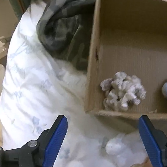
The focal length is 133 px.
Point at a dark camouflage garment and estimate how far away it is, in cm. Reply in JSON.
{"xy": [63, 30], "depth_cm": 24.9}
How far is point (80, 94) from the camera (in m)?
0.232
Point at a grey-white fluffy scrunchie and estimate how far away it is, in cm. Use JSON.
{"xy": [122, 93], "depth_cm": 21.1}
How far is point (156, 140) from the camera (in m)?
0.077
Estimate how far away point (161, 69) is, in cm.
25.1
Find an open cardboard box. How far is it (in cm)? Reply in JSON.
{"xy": [91, 73], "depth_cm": 15.3}
